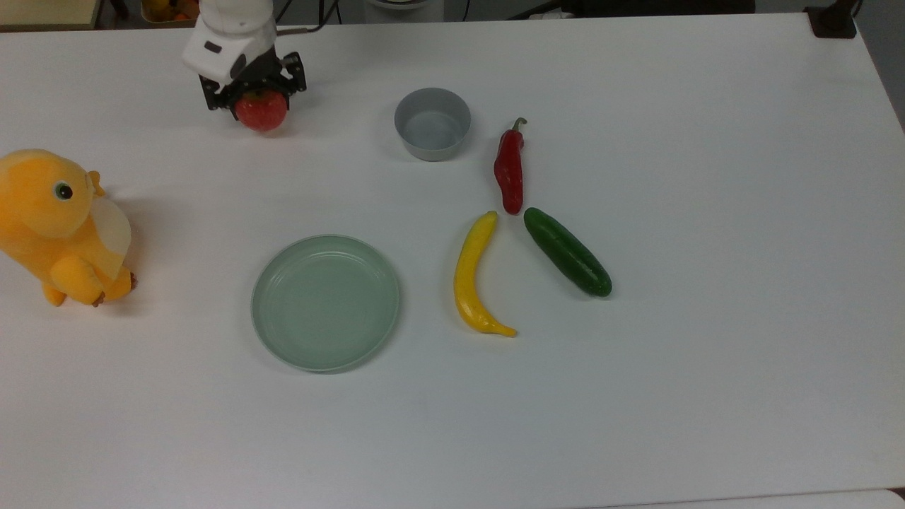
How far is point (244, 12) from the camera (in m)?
0.739
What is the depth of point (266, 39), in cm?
79.9
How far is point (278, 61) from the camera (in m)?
0.897
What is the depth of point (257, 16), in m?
0.756
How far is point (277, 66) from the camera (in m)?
0.889
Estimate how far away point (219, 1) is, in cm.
71.3
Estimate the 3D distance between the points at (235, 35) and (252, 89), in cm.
15.3
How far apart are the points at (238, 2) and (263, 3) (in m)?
0.042
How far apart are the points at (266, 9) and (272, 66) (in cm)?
10.3
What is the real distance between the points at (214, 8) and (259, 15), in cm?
5.4
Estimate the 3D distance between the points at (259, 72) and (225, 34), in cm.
8.7
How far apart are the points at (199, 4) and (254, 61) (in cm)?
9.6
